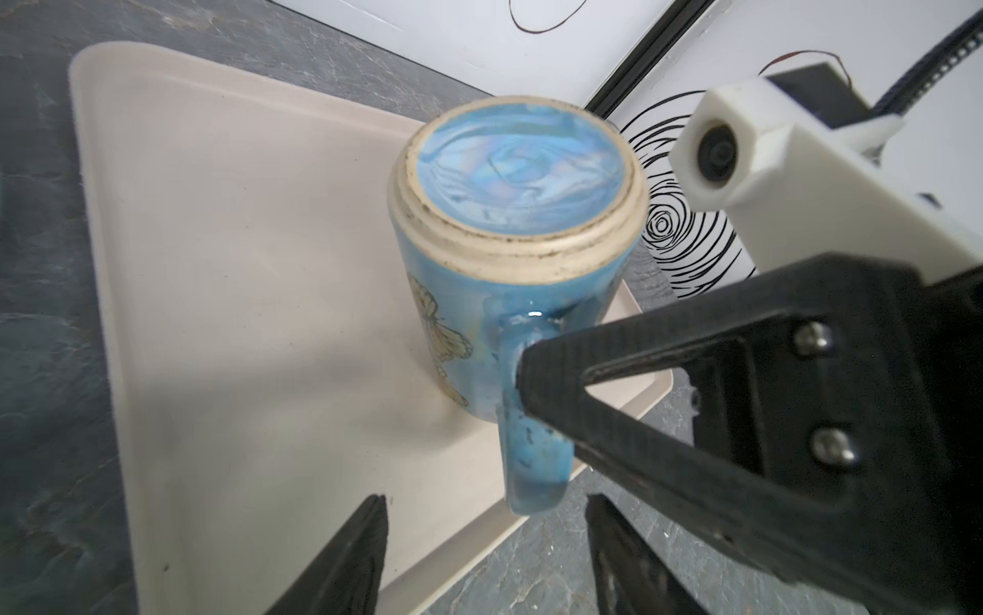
Compute the up-down displacement of the mug at x=511, y=267 from the gripper's pointing axis in the gripper's own frame. Measure in inches. Use signs: + is up.
Answer:
2.3
Compute the up-down displacement of the beige tray at x=213, y=213 from the gripper's pointing axis in the gripper's own frame. Measure in inches. Count up as positive.
Answer:
2.2
Compute the up-down displacement of the handle at x=526, y=452 from the gripper's pointing axis in the gripper's own frame. Measure in inches. Use signs: + is up.
Answer:
0.7
State the lateral offset of the beige tray at x=213, y=213 with respect to the gripper tips. Measure in inches. Positive means left.
Answer:
5.0
